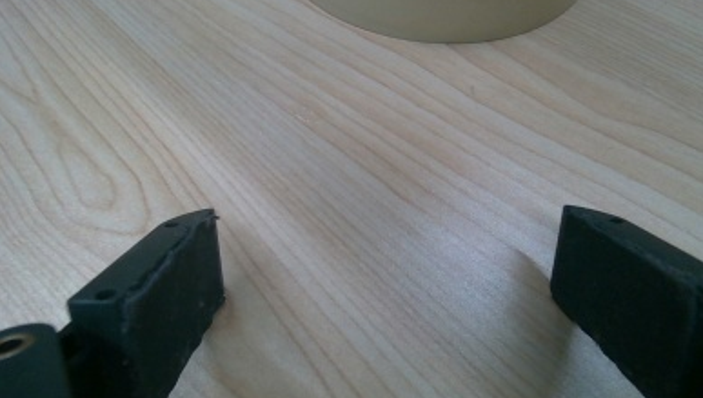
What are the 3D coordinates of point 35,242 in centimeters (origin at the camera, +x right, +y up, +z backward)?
(-8.5, -1.2, -10.6)

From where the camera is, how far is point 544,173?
11.7 cm

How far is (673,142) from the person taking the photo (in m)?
0.122

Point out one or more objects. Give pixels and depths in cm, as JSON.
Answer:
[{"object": "cream cylinder", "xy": [436, 2], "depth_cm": 13.0}]

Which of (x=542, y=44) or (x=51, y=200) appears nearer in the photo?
(x=51, y=200)

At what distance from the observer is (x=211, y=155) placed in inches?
4.72

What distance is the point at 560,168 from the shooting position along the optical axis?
0.118 metres

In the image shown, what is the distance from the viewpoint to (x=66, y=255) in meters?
0.104

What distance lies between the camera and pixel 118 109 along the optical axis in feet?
0.420

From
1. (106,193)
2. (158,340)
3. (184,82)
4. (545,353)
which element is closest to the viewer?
(158,340)

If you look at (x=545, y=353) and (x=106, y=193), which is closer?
(x=545, y=353)

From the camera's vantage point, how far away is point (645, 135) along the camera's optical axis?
0.404ft

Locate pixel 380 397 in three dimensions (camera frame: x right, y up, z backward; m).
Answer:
(0.007, -0.045, -0.089)

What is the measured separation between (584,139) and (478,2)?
0.184 ft

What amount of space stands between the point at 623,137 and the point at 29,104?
0.192m

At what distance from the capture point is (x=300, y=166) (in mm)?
118

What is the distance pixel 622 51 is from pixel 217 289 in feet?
0.514

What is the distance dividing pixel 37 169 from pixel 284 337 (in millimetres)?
91
